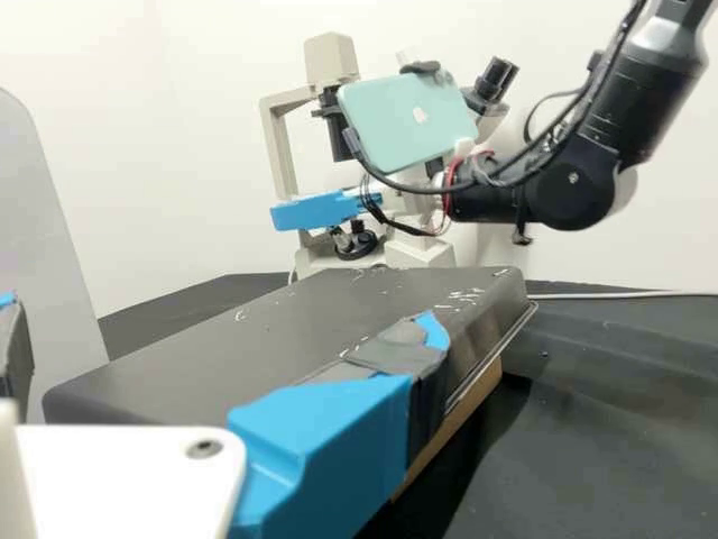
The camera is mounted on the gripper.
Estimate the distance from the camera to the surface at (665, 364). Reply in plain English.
Measured from the camera, the surface at (665, 364) is 0.49 meters away.
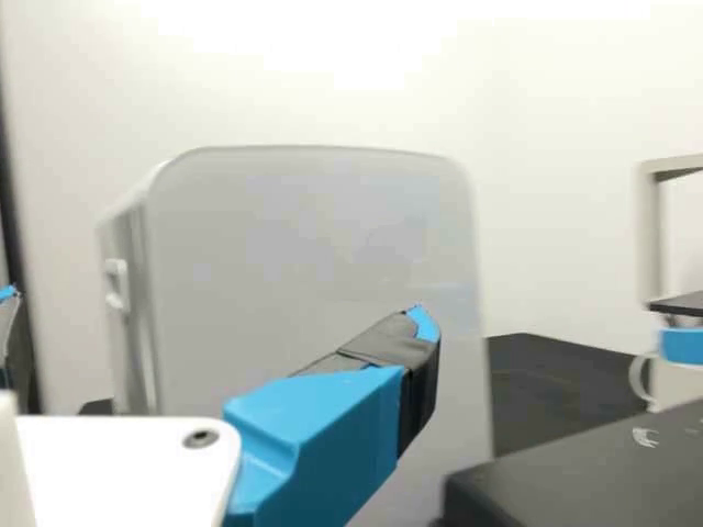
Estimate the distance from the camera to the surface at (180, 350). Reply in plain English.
Measured from the camera, the surface at (180, 350) is 0.27 meters away.
